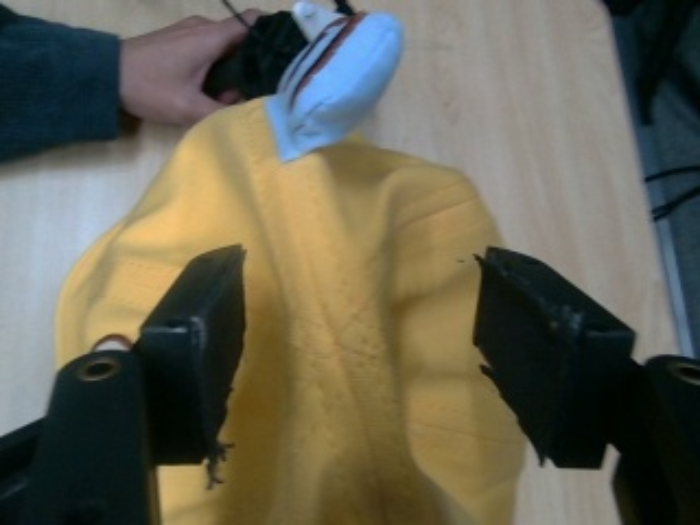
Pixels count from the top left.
What is the depth value of point x=572, y=407?
2.9 inches.
Do you think point x=569, y=405 or point x=687, y=197 is closer to the camera?
Point x=569, y=405.
Camera distance of point x=655, y=180?
51.8 inches.
How far is point x=687, y=197 from point x=572, y=407?
60.5 inches.
From the camera, how far is point x=154, y=121?
14.8 inches.
How far away from the viewer does point x=663, y=22 sit?
49.7 inches.
